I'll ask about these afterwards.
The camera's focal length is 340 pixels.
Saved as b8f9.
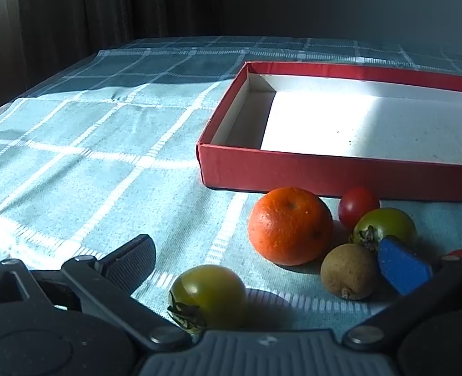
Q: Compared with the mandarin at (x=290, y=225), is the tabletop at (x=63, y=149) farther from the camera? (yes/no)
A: yes
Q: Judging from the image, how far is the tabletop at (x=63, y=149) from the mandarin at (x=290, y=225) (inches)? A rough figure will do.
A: 9 inches
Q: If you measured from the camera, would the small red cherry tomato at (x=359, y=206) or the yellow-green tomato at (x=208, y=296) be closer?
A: the yellow-green tomato
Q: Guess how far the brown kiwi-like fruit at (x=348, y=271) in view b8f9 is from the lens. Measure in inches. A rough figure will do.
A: 6 inches
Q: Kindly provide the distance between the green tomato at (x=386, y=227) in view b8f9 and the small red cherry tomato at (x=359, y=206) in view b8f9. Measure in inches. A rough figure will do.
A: 1 inch
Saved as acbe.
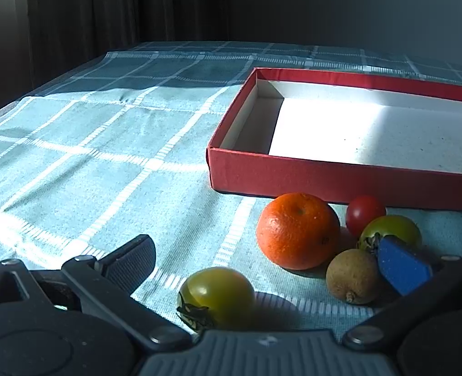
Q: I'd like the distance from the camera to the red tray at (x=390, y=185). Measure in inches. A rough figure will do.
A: 8 inches
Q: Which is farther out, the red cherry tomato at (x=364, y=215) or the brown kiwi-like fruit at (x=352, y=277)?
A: the red cherry tomato
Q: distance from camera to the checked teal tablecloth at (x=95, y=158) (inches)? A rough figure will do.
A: 11 inches
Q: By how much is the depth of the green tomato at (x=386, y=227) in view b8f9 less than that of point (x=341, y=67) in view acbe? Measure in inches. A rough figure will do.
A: 12 inches
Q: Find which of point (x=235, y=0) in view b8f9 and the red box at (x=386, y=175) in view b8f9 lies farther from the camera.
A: point (x=235, y=0) in view b8f9
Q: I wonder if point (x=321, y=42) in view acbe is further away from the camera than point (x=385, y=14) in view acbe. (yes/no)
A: yes
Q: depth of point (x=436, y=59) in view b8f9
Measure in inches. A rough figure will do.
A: 19 inches
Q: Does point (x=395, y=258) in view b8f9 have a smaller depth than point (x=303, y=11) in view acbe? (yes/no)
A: yes
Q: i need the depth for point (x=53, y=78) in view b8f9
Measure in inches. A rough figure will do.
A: 20 inches
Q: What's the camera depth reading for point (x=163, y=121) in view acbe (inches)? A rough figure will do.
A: 13 inches
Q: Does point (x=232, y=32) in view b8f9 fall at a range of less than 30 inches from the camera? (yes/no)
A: no
